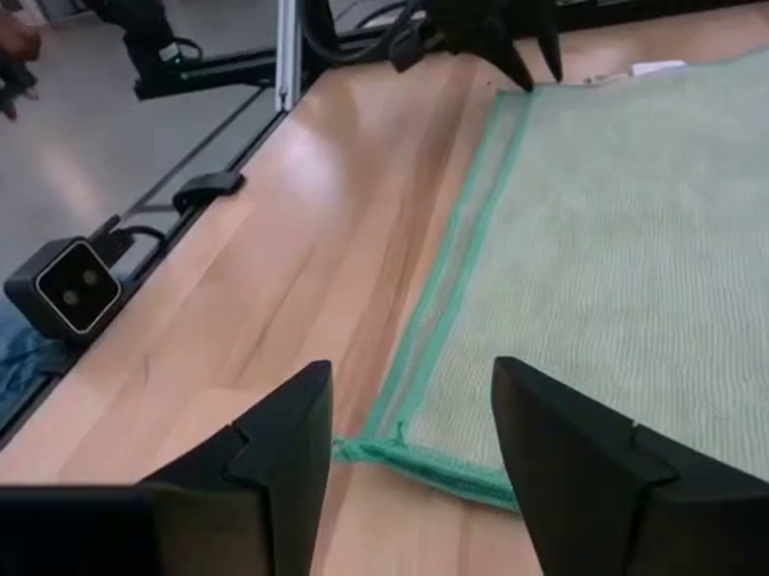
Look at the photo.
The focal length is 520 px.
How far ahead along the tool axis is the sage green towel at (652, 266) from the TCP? 141 millimetres along the approach axis.
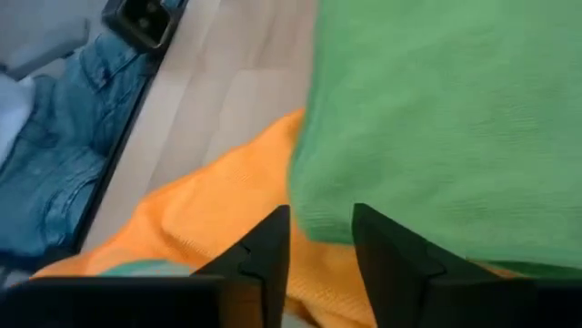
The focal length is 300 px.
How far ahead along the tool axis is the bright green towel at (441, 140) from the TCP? 44 millimetres along the approach axis.
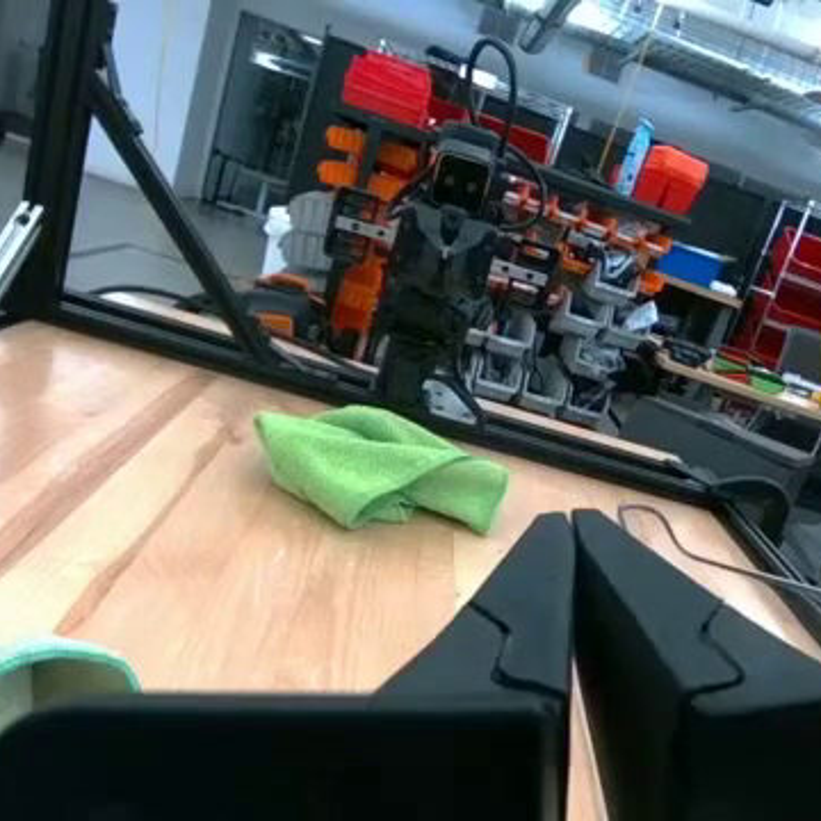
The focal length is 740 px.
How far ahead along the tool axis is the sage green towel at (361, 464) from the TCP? 386 millimetres along the approach axis.
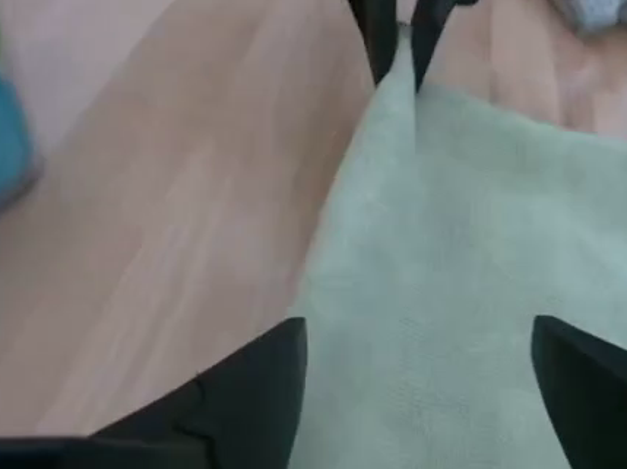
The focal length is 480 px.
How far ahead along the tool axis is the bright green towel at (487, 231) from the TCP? 113 millimetres along the approach axis.
